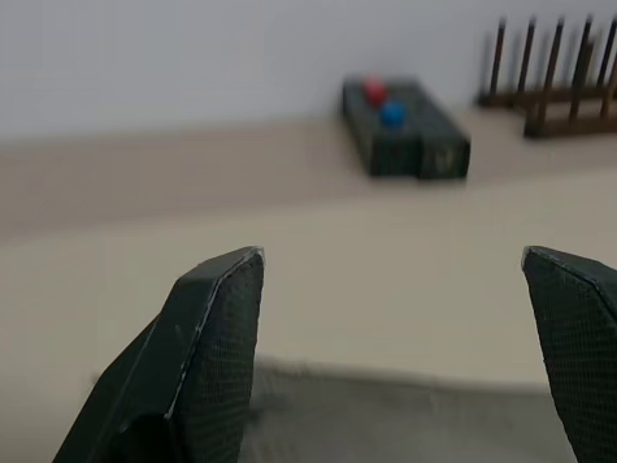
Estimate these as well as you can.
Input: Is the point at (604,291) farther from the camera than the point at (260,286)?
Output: no
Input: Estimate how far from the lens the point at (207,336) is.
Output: Roughly 7.1 cm from the viewpoint.
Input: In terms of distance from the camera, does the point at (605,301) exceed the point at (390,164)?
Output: no
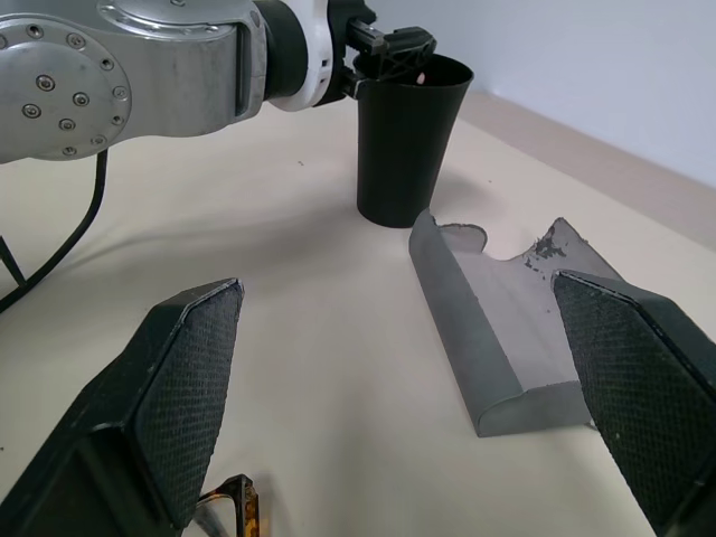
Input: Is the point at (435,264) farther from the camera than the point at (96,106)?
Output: yes
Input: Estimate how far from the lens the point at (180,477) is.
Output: Roughly 6.7 cm from the viewpoint.
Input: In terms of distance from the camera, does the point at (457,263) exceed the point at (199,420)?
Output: yes
